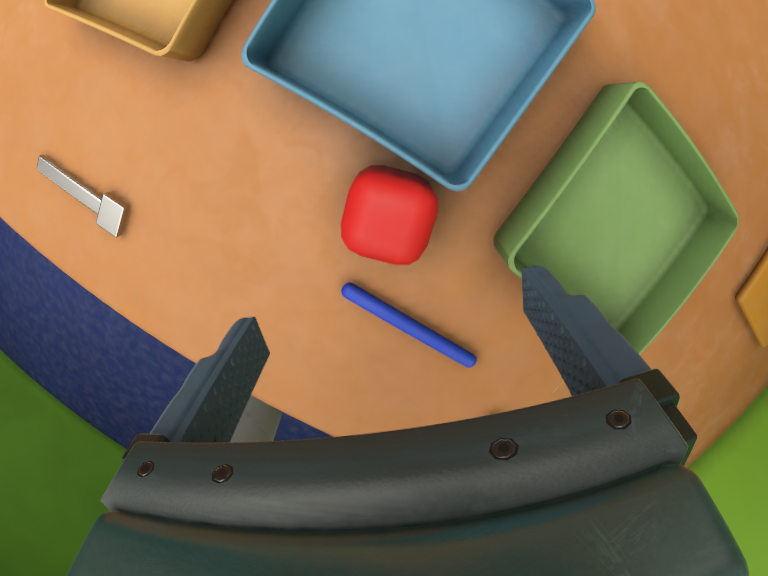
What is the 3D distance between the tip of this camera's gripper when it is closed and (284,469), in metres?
0.097

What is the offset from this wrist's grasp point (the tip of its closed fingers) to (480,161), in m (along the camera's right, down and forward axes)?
(0.058, -0.089, 0.067)

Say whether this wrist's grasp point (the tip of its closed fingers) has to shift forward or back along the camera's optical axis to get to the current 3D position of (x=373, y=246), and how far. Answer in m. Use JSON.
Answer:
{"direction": "forward", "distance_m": 0.083}

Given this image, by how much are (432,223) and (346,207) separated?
56 mm

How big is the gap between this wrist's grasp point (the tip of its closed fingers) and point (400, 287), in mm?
160

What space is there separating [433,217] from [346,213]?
0.055m

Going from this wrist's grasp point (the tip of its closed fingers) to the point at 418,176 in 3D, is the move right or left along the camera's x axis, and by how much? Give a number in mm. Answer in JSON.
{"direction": "right", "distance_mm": 22}

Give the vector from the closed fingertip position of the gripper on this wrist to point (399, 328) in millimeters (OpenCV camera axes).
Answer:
(11, 23, 164)

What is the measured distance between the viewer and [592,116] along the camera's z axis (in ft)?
0.734

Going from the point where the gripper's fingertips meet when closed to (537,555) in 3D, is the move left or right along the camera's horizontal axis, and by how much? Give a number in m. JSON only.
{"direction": "right", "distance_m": 0.018}

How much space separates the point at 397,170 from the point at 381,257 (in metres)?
0.060

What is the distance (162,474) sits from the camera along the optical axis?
0.061m

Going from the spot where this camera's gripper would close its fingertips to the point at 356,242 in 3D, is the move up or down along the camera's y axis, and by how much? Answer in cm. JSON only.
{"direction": "up", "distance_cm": 3.9}

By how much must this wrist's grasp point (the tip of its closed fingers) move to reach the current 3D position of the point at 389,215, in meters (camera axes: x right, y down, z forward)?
(0.002, -0.055, 0.073)

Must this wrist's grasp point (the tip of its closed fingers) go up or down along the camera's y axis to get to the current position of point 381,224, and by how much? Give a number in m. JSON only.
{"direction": "up", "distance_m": 0.049}

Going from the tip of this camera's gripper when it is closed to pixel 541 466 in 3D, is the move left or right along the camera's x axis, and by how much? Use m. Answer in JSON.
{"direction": "right", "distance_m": 0.022}

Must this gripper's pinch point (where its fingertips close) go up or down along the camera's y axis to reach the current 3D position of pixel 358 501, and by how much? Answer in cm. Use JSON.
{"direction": "down", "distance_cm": 2.2}

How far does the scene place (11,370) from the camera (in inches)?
53.90

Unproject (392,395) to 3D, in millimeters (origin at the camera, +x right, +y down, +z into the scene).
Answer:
(8, 106, 362)

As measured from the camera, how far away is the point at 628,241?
0.282m
